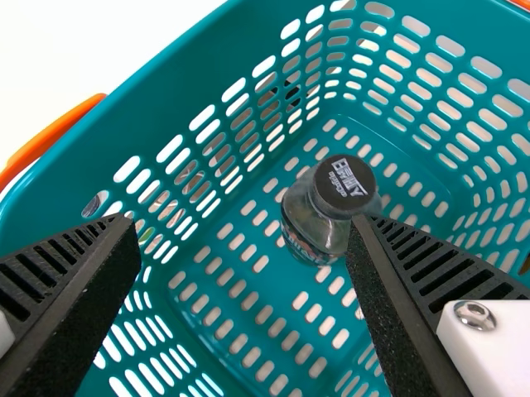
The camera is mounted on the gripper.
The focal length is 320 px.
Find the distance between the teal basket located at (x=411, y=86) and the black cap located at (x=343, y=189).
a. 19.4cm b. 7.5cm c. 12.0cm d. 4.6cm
a
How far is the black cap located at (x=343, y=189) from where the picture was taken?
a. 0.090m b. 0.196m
b
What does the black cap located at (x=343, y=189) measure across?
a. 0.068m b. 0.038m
b
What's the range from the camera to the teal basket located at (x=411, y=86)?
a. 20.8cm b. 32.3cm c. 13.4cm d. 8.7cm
b
